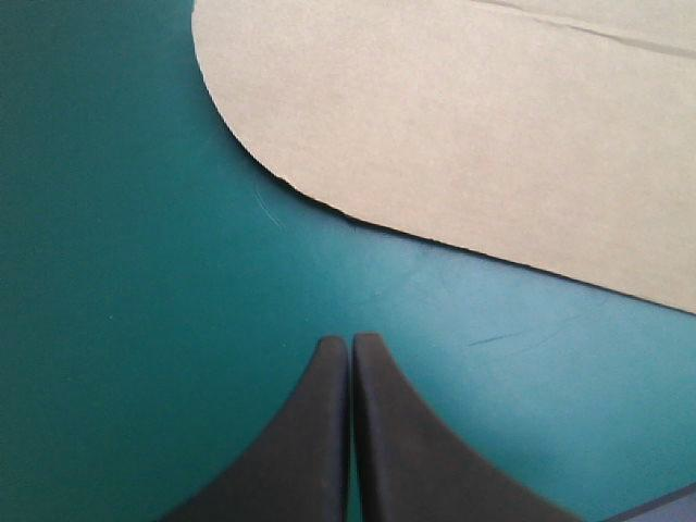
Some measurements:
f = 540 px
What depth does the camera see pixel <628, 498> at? Approximately 18.2 cm.
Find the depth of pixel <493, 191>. Approximately 20.9 cm.
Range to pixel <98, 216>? Approximately 22.8 cm.
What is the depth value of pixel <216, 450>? Approximately 20.1 cm.
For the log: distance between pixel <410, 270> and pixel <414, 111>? Approximately 6.6 cm.
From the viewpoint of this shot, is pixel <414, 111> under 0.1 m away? Nope.
